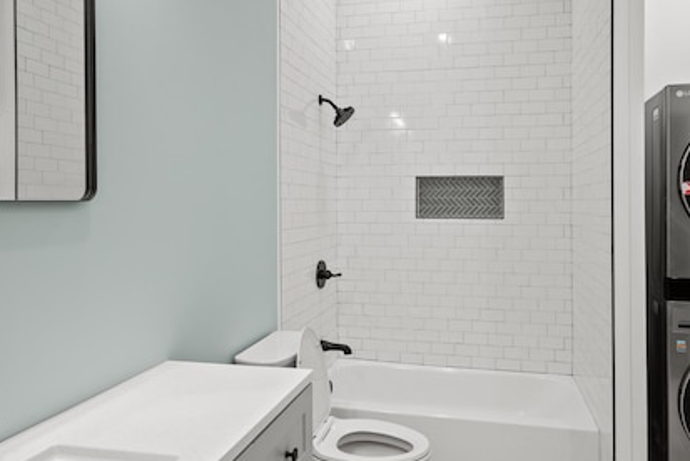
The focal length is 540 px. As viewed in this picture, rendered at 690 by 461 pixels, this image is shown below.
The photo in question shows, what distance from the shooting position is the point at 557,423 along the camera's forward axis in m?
2.54

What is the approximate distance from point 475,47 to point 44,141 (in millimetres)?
2645

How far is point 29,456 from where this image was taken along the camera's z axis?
3.44 ft

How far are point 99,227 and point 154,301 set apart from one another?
12.1 inches

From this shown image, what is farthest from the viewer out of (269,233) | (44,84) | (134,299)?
(269,233)

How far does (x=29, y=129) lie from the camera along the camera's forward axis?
1240mm

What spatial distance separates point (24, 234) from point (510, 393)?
8.87 ft

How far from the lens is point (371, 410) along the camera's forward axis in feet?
8.93

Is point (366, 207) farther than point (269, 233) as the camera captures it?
Yes

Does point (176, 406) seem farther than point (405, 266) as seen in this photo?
No

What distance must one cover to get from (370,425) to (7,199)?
5.55 ft

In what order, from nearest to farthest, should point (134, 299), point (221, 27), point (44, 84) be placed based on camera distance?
point (44, 84), point (134, 299), point (221, 27)

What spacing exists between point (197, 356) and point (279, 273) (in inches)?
30.0

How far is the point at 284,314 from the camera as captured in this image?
2615mm

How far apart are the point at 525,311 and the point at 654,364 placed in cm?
94

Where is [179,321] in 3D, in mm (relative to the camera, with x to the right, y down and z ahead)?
(-518, 289, 1753)

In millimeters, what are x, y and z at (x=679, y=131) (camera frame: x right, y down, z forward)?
(1348, -400, 2110)

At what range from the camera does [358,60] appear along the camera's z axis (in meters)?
3.48

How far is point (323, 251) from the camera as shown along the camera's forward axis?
10.7 ft

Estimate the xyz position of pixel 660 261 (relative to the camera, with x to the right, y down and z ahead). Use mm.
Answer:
(1337, 131, 2205)

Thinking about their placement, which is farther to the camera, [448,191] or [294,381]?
[448,191]

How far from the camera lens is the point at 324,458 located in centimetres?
202

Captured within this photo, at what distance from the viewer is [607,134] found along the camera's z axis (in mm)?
2266
